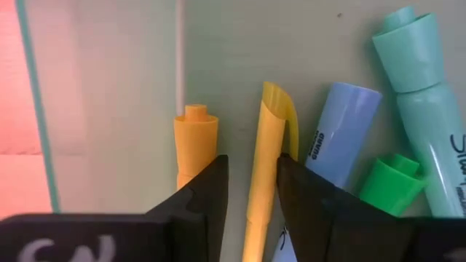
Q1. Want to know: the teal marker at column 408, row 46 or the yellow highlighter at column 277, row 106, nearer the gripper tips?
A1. The yellow highlighter

